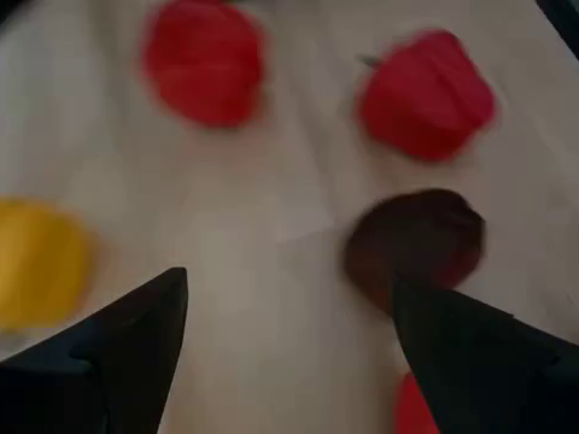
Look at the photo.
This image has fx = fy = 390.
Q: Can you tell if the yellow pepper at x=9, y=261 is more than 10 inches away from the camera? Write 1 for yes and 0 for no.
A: 0
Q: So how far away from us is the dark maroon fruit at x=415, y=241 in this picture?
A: I'd estimate 8.5 inches.
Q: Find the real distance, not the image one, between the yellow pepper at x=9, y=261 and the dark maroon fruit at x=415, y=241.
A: Somewhere around 8.6 inches.
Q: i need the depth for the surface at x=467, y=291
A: 9.3 inches or so.
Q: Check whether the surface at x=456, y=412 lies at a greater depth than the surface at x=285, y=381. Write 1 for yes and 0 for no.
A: 0
